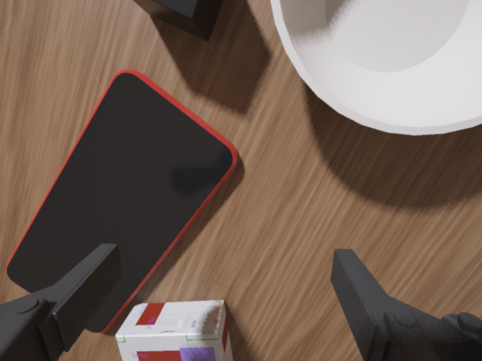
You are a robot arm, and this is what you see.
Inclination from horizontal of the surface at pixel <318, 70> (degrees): 54°
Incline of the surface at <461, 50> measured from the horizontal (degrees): 34°
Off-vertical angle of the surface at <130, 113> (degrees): 90°
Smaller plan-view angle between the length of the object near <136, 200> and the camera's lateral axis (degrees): 52°
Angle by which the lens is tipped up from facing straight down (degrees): 15°
